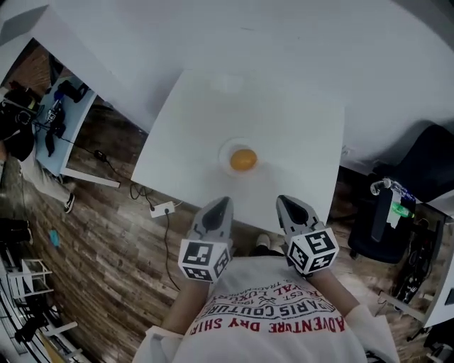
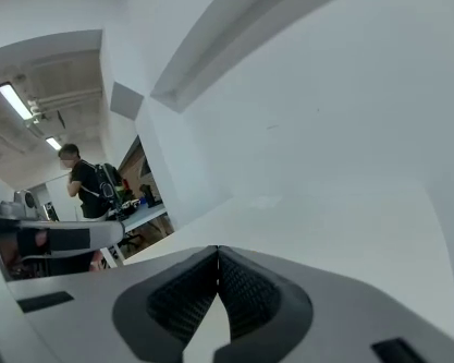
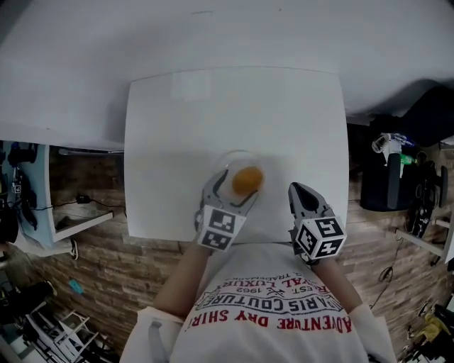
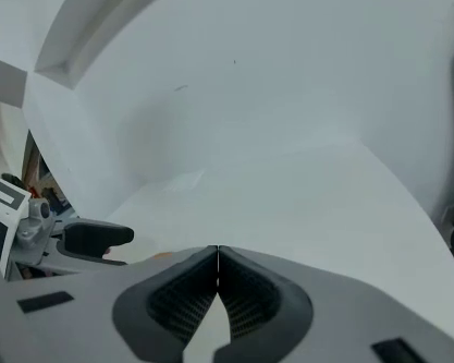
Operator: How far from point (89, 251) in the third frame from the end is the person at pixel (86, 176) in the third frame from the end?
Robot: 1639mm
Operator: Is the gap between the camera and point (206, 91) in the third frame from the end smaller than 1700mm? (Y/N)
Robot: Y
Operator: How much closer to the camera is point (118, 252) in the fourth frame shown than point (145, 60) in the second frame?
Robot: 365mm
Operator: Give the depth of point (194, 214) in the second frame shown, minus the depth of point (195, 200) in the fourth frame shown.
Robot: 558mm
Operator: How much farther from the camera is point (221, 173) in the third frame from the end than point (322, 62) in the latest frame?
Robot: 588mm
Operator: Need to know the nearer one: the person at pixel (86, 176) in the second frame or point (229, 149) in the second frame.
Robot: point (229, 149) in the second frame
